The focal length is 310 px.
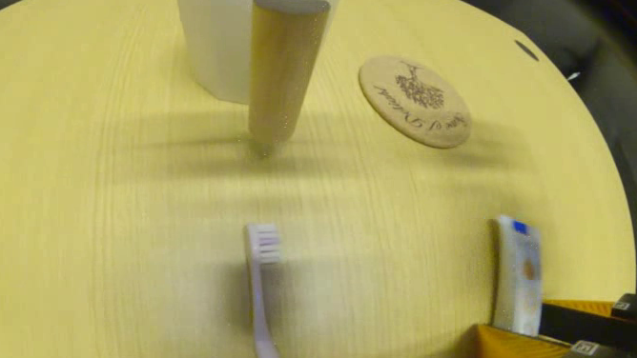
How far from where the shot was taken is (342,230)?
16.3 centimetres

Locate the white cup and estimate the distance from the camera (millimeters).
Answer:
[226, 23], 121 millimeters

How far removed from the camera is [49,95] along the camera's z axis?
15.7cm

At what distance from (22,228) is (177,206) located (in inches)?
3.97

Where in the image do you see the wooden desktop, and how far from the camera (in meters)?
[16, 223], 0.112 meters

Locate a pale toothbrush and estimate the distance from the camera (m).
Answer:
(267, 356), 0.120 m

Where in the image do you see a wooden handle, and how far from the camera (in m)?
(283, 70), 0.100 m

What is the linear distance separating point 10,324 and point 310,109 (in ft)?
0.782

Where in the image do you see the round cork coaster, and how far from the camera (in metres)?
(415, 101), 0.222 metres

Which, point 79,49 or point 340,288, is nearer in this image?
point 340,288

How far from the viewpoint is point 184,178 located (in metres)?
0.152

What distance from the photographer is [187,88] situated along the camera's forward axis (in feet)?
0.593

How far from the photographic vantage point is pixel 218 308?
0.127m

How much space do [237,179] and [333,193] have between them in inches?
2.09

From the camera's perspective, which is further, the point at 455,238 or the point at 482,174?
the point at 482,174

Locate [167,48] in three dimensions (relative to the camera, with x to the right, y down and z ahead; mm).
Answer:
(-102, -122, 196)

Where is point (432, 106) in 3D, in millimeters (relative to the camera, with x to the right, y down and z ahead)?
(93, -68, 226)

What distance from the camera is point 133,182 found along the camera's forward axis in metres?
0.144

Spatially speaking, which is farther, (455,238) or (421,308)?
(455,238)

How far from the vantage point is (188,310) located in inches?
4.82

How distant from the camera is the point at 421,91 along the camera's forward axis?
23.0 centimetres

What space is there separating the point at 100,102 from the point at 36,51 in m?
0.143
